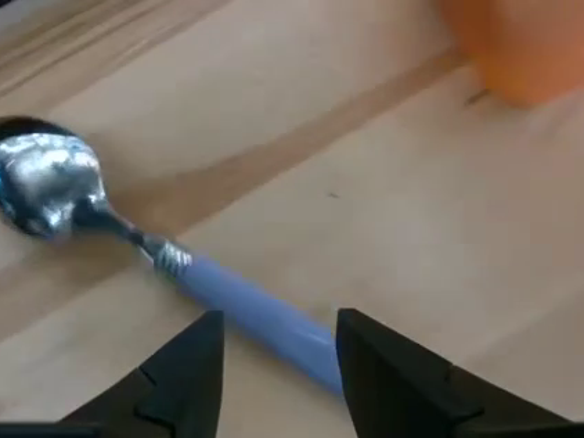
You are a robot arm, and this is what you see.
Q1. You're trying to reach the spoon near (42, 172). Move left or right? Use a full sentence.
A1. Relative to the end effector, the spoon near (42, 172) falls on the left.

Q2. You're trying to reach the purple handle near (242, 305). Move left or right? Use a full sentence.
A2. Relative to the end effector, the purple handle near (242, 305) falls on the left.

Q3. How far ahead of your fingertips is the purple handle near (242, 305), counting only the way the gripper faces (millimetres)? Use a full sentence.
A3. The approach depth from the fingertips to the purple handle near (242, 305) is about 31 mm.

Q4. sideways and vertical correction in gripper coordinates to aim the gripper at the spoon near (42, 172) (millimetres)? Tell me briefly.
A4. Shift 72 mm to the left and 32 mm up.

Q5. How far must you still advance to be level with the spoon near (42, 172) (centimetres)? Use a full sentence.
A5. To be level with the spoon near (42, 172), the gripper must still advance 4.0 cm.

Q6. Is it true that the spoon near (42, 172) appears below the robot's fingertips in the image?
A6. No.

